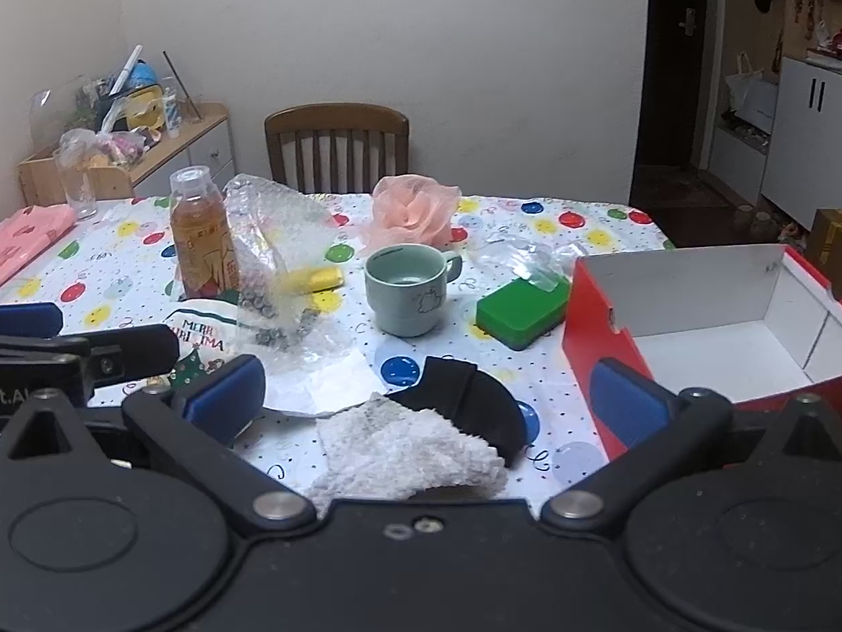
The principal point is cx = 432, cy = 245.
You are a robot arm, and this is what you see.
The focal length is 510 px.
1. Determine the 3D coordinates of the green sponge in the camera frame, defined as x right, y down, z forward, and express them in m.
(0.092, 0.075, 0.519)
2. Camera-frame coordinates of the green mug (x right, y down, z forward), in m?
(-0.035, 0.043, 0.490)
